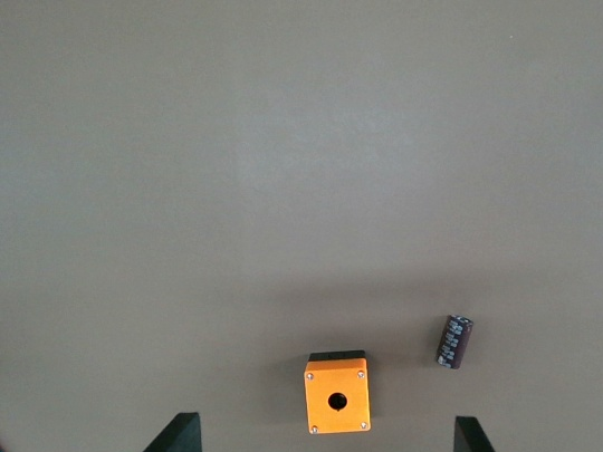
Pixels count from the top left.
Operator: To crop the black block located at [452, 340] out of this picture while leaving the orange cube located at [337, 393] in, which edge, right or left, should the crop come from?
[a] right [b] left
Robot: [a]
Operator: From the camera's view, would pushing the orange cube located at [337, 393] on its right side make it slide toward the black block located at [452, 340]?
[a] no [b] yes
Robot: [a]
